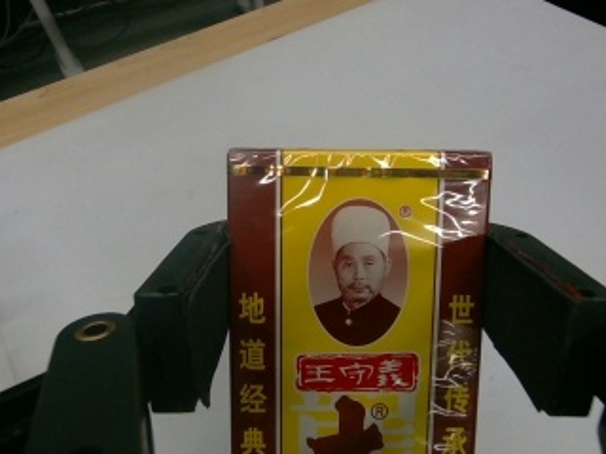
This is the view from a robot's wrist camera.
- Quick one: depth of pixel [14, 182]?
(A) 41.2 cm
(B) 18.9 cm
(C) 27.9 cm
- C
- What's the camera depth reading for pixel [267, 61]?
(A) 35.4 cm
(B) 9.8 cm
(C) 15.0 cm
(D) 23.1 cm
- A
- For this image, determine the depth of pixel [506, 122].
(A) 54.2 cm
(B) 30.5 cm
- B
